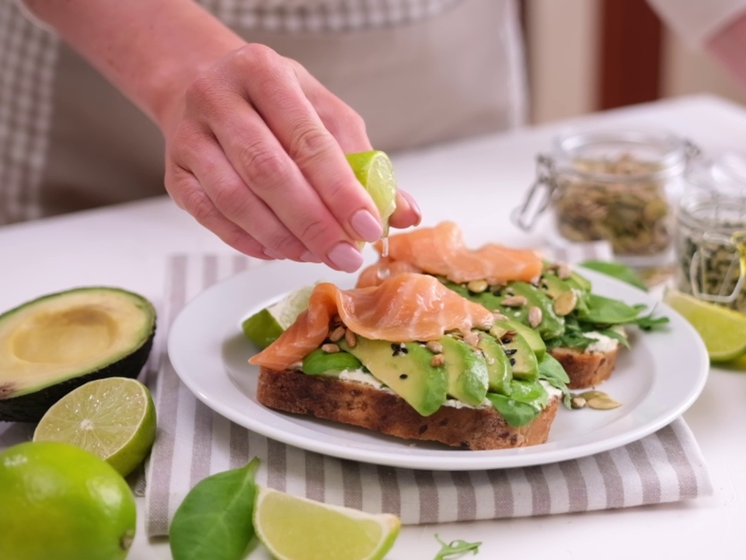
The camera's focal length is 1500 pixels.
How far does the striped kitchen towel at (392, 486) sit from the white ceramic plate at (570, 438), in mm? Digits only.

78

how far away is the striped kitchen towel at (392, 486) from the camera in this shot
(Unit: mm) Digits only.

612

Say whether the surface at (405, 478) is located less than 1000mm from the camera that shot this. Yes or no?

Yes

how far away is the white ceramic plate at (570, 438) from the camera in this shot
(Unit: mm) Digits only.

633

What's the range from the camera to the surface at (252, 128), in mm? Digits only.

616

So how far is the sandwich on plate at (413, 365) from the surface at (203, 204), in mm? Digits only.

111

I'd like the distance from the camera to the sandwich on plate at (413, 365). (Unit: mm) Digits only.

629

